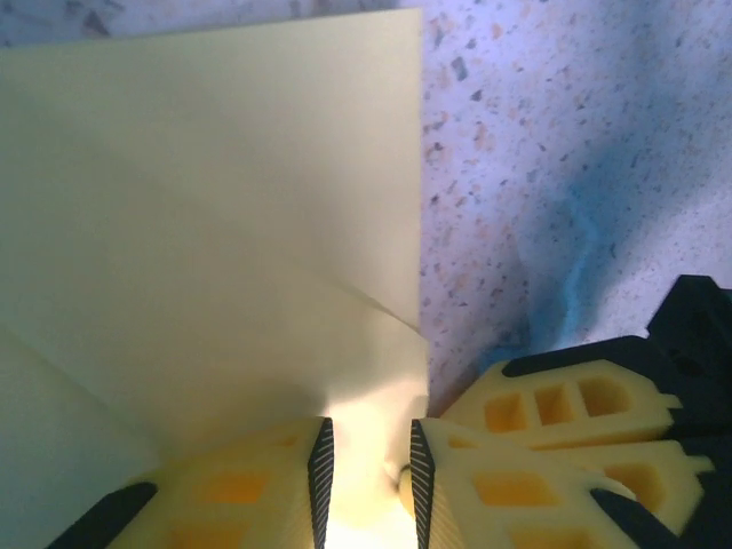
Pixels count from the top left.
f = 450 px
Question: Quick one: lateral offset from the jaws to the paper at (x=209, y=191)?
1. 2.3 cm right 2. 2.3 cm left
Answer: 2

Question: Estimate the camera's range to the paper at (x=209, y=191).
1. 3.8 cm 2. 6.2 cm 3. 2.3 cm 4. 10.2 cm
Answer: 2

